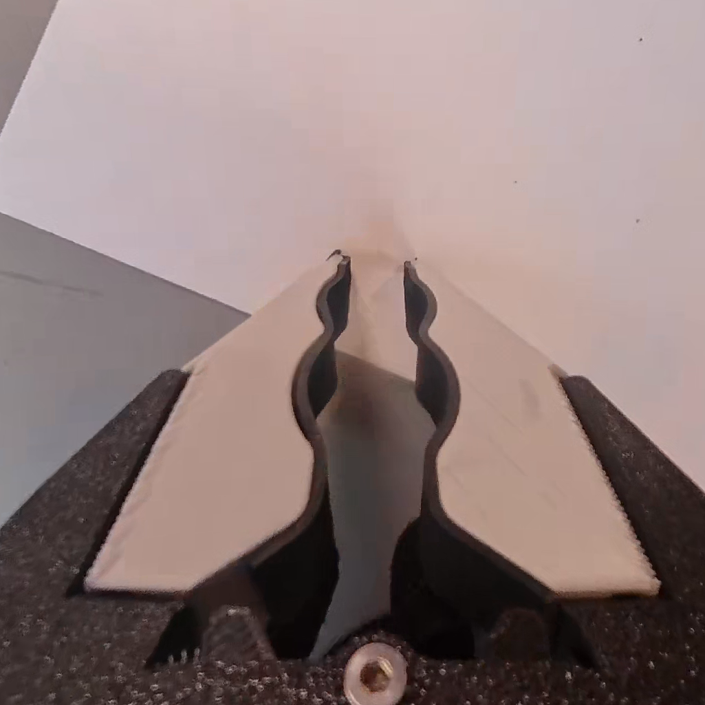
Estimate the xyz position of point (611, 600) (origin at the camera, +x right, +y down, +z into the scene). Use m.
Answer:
(0.030, 0.028, 0.063)

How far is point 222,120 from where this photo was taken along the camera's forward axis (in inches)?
5.94

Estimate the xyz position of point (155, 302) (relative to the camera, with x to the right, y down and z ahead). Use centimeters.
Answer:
(-5.3, -1.4, 15.4)

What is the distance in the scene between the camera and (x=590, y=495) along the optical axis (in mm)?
74

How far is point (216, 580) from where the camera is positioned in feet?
0.219

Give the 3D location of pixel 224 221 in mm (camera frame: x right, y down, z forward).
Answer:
(-34, -37, 153)

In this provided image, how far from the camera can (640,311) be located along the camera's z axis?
6.19 inches

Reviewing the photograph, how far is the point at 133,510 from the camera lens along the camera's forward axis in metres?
0.075

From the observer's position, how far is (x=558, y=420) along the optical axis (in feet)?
0.283

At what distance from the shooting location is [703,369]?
0.520 feet

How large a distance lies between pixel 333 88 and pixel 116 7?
0.061m

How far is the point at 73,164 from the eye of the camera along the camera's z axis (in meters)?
0.151

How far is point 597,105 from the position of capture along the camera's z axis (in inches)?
6.01
